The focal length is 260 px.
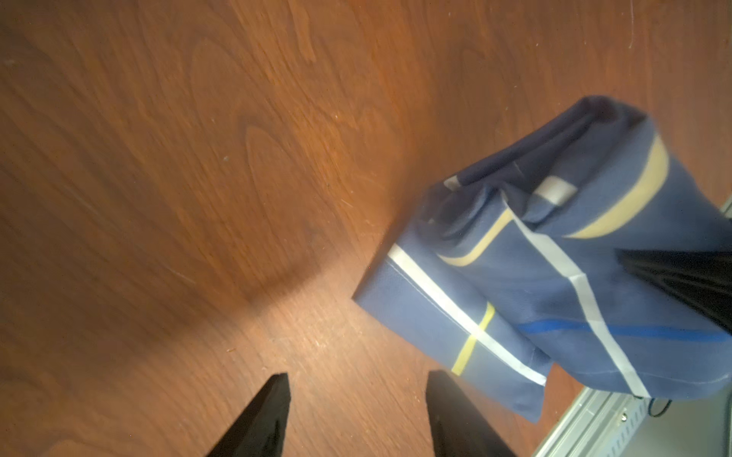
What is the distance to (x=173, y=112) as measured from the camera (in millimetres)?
114

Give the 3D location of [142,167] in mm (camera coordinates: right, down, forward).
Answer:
(-96, -25, 111)

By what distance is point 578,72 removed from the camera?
0.714 ft

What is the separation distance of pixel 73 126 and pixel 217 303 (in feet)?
0.291

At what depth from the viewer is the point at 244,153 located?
12.6 centimetres

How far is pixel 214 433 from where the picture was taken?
0.132 m

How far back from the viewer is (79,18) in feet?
0.326

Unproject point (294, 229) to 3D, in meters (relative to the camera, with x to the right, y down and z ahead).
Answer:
(-0.037, 0.000, 0.139)

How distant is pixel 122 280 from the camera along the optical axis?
112 mm

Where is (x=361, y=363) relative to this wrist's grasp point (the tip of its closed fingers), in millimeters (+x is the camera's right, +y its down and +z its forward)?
(-1, 29, 67)

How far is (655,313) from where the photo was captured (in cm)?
12.3

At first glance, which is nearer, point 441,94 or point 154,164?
point 154,164

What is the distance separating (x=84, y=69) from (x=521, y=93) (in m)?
0.252

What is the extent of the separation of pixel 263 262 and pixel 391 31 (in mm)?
143

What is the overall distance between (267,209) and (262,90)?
0.055 metres

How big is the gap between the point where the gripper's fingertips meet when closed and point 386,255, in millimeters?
76

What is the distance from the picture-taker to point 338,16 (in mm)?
137

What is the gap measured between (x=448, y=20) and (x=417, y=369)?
21.8 cm

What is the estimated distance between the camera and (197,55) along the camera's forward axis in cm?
11.5

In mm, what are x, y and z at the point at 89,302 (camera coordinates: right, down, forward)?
(-116, 29, 109)

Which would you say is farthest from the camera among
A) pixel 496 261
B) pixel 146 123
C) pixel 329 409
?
pixel 329 409

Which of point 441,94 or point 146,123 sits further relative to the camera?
point 441,94

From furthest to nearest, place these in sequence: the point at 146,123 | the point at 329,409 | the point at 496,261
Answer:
the point at 329,409 → the point at 496,261 → the point at 146,123

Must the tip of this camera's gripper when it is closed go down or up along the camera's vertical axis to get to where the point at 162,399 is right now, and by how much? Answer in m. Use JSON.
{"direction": "down", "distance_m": 0.026}

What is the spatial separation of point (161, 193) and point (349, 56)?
0.115 m

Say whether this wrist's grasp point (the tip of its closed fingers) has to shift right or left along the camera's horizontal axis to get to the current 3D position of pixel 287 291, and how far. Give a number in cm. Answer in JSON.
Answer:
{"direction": "left", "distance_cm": 4.1}

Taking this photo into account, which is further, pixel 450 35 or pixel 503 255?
pixel 450 35
